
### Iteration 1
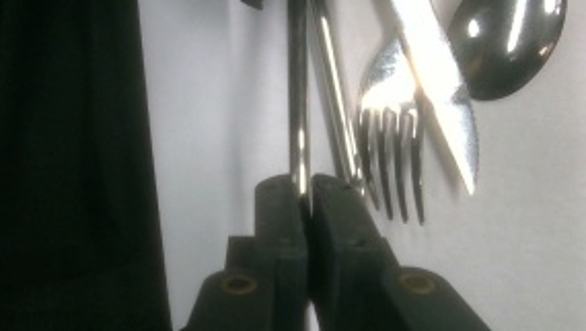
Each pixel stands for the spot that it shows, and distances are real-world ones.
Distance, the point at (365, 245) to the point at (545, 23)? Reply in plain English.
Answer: Just about 5.1 inches.
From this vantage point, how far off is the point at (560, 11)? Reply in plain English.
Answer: It's 6.4 inches away.
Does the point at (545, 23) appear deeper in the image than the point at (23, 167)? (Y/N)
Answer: N
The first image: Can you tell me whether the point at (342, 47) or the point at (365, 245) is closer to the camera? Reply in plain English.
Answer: It looks like the point at (365, 245) is nearer.

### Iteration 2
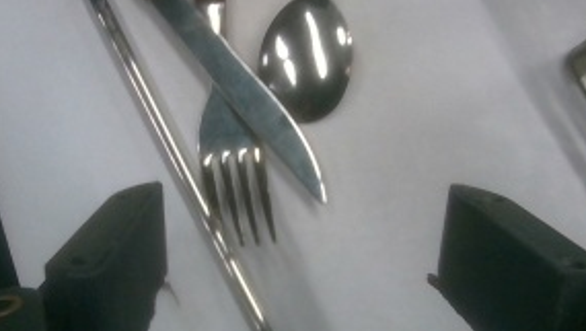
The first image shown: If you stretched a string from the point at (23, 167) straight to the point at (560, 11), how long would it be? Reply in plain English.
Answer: My estimate is 9.1 inches.
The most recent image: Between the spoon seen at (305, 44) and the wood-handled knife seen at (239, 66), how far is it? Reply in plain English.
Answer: Around 1.1 inches, point to point.
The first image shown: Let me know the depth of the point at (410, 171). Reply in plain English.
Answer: I'd say 6.5 inches.
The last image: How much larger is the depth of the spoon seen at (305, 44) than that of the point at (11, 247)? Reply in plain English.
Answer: Depth difference is 1.2 inches.
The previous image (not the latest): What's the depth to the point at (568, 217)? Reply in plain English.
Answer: The point at (568, 217) sits about 6.8 inches away.
